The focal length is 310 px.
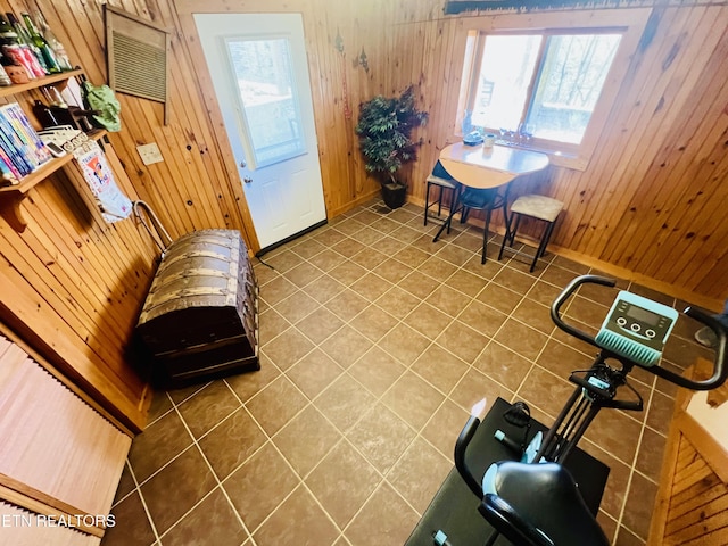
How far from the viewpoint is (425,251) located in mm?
3307

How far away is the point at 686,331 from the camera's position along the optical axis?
2.34 m

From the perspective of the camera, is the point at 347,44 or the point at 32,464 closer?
the point at 32,464

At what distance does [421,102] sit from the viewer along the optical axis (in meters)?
3.53

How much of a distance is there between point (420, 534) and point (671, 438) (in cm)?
153

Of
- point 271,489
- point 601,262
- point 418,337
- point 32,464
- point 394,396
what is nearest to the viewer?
point 32,464

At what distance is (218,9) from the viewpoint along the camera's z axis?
2.27 m

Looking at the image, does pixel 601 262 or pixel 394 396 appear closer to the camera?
pixel 394 396

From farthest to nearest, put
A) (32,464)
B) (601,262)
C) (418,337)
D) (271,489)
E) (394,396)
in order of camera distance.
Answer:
(601,262) > (418,337) > (394,396) > (271,489) > (32,464)

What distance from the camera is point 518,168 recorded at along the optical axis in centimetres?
260

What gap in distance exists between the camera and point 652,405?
6.28 feet

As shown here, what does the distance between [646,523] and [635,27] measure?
3.03 m

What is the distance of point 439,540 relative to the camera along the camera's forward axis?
1.28 metres

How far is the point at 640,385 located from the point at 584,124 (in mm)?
2171

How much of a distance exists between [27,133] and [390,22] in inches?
131

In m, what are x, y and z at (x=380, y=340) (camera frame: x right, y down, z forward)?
(0.13, 0.53, 2.39)

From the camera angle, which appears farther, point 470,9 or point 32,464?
point 470,9

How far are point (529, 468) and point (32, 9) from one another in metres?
3.18

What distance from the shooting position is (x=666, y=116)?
87.7 inches

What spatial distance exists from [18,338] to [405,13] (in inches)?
156

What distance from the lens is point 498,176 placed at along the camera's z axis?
2646mm

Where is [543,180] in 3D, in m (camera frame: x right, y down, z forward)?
(1.73, -0.90, 2.98)

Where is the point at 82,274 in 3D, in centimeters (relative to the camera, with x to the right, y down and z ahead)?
(-150, 1, 164)
